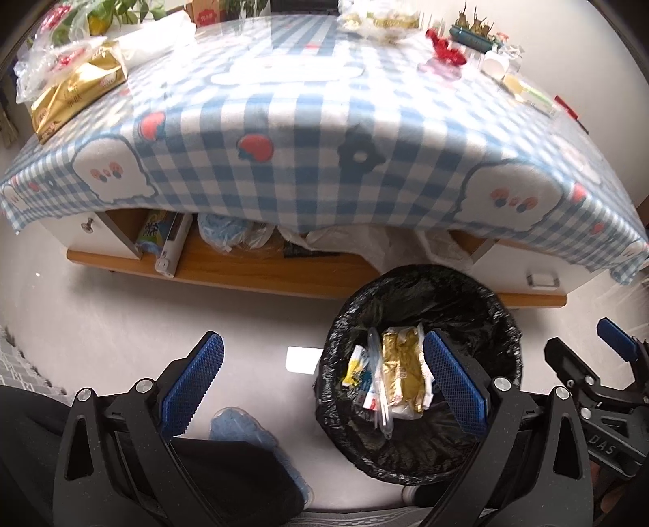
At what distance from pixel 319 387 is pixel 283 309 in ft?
1.009

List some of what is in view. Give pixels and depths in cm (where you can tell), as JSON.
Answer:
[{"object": "gold packet", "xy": [73, 97]}, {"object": "blue checked cloth", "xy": [308, 134], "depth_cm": 12.8}]

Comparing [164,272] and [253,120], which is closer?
[253,120]

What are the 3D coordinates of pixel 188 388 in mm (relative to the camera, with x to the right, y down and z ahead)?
(-49, 44, 74)

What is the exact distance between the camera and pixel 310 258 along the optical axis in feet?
1.341

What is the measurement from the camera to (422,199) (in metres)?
0.170

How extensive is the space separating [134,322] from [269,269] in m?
0.423

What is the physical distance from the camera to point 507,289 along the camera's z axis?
0.383 meters

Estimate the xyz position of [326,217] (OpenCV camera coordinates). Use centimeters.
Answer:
(0.4, -3.9, 19.3)

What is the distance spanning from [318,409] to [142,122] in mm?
302

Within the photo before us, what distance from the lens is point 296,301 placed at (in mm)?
544

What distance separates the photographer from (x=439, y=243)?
1.051 feet

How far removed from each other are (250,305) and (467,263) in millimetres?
438

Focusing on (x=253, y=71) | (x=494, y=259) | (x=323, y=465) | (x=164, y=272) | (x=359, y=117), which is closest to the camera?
(x=359, y=117)

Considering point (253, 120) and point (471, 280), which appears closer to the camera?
point (253, 120)

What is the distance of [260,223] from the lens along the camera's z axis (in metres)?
0.374

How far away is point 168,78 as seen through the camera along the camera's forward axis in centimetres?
15.6

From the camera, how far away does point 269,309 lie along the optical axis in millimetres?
534
